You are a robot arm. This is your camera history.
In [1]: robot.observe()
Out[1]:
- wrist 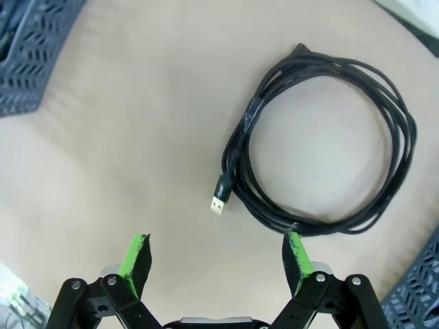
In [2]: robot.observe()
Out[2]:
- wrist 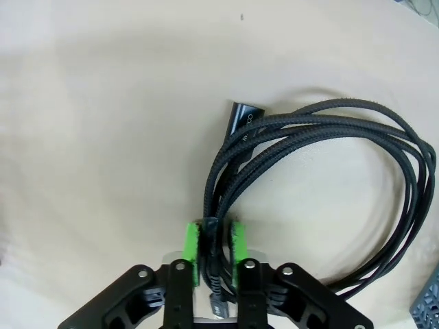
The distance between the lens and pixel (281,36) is 12.4cm.
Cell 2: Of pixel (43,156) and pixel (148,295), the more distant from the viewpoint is pixel (43,156).
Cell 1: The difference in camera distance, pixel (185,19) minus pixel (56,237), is -7.2cm.
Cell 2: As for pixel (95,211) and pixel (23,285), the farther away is pixel (23,285).
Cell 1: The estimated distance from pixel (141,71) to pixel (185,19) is 6.6cm.
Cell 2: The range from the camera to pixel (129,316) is 8.3cm.
